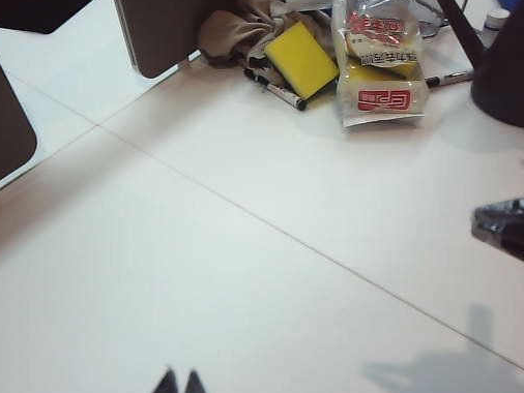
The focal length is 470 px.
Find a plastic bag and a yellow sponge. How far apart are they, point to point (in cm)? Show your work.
Plastic bag: pixel (381, 86), depth ≈ 64.9 cm
Yellow sponge: pixel (296, 55), depth ≈ 73.3 cm
Offset in the image plane ≈ 12.5 cm
Depth offset = 73.3 − 64.9 = 8.4 cm
Total distance = √(offset in the image plane² + depth offset²) = √(12.5² + 8.4²) = 15.1 cm
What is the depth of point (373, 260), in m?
0.54
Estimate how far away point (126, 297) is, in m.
0.54
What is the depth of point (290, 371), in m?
0.46
